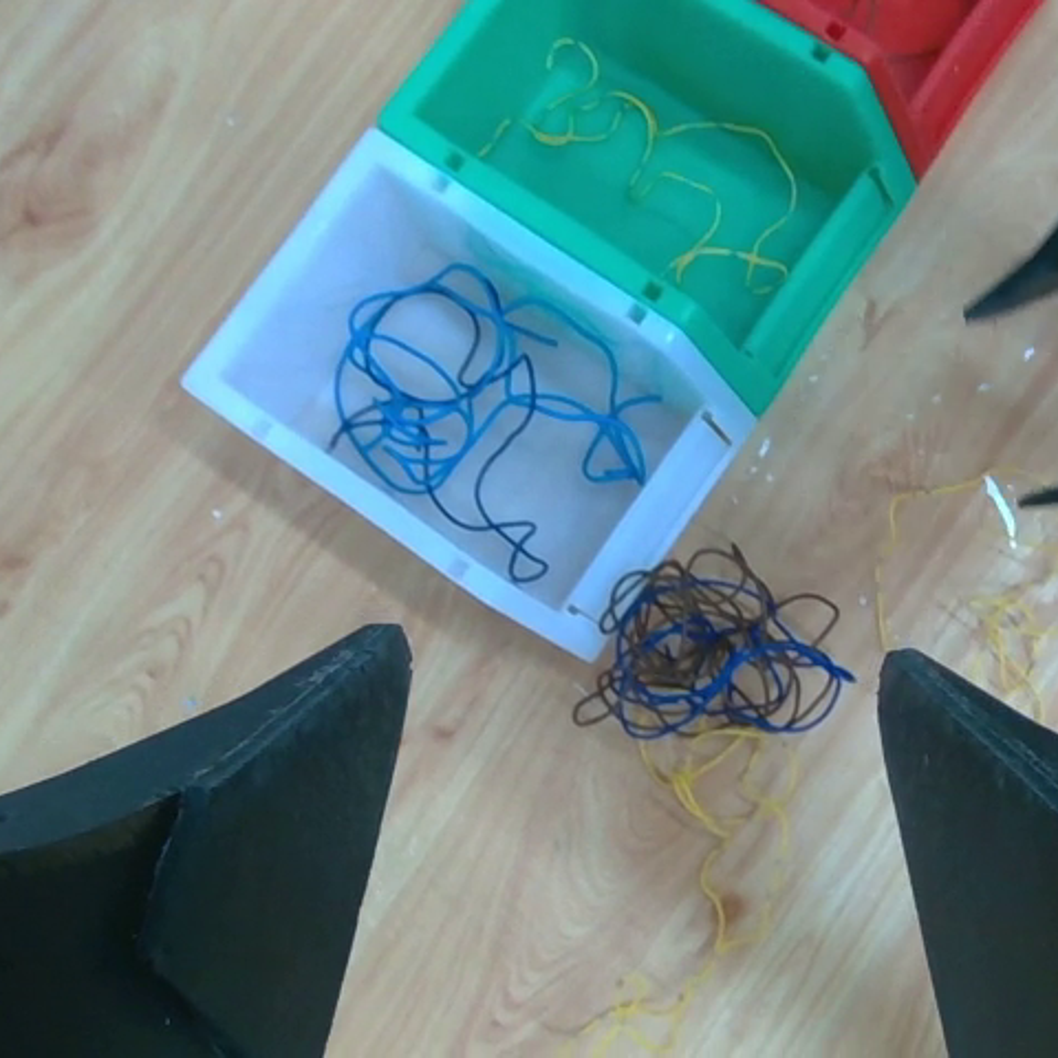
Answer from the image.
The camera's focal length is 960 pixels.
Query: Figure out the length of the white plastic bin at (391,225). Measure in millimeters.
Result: 184
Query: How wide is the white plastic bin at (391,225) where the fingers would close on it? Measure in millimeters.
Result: 119
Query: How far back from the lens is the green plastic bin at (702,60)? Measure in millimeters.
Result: 394
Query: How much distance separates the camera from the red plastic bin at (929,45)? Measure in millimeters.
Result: 407
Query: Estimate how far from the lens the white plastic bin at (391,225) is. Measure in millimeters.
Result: 385
